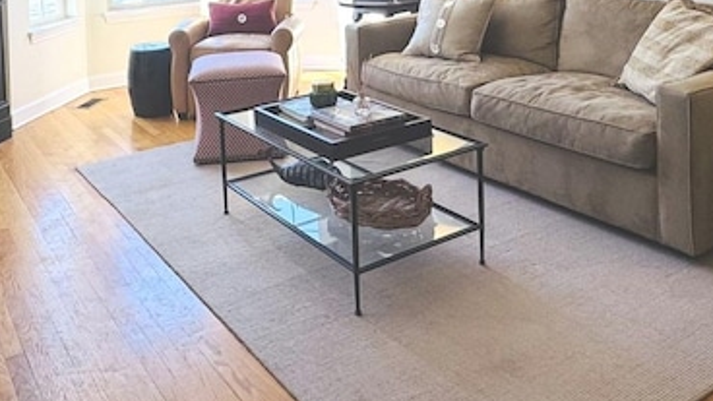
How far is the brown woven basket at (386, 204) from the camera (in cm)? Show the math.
Opposite edges: (332, 207), (433, 202)
Actual span ~ 37.4 cm
Span in pixels = sqrt((433 - 332)**2 + (207 - 202)**2) = 101 px
Focal length ~ 830 px
Distance = focal length * actual span / span in pixels = 830 * 37.4 / 101 = 307.3 cm
